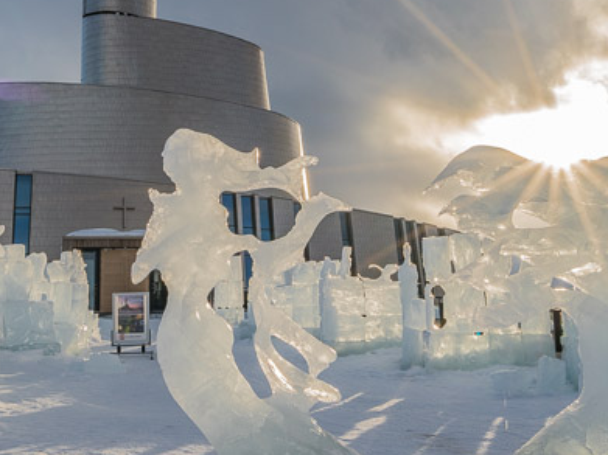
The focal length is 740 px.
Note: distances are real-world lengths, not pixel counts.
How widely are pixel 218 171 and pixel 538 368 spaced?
8.62 meters

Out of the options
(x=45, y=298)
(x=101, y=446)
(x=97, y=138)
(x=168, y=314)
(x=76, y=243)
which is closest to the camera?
(x=168, y=314)

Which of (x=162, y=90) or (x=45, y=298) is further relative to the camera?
(x=162, y=90)

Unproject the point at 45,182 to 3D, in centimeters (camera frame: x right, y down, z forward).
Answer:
(-1692, -298, 4724)

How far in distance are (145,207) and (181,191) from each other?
43.7 metres

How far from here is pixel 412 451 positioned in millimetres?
8537

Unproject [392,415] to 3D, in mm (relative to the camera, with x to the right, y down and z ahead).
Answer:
(1166, 2516, 10976)

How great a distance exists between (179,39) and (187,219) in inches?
2237

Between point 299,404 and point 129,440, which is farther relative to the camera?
point 129,440

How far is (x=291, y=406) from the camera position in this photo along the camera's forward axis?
6.46 meters

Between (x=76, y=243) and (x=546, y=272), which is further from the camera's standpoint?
(x=76, y=243)

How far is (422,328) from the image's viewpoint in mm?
16474

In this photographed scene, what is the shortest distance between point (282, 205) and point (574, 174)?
5025 cm

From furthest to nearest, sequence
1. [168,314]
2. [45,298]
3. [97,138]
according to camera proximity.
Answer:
[97,138] > [45,298] > [168,314]

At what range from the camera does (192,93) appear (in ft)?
196

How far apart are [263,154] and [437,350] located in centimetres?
4816

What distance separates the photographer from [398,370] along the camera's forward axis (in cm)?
1644

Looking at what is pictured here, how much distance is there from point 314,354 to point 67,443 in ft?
12.7

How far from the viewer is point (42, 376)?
51.7ft

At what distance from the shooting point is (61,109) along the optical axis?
51911 mm

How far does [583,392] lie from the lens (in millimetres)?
6796

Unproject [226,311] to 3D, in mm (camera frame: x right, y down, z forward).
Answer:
(-2824, 2815, 26684)

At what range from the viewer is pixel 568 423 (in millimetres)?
6732
